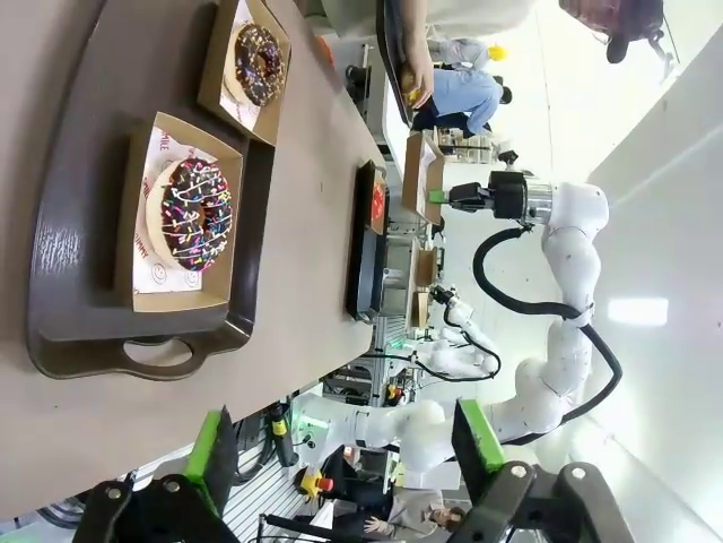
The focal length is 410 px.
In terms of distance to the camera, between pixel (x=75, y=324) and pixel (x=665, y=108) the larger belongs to pixel (x=665, y=108).
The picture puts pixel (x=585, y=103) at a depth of 426 cm.
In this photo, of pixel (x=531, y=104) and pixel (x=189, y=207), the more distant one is pixel (x=531, y=104).
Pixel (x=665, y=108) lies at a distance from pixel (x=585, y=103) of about 243 cm.
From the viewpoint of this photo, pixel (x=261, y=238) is 46 cm away.
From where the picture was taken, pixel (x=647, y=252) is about 258 cm away.
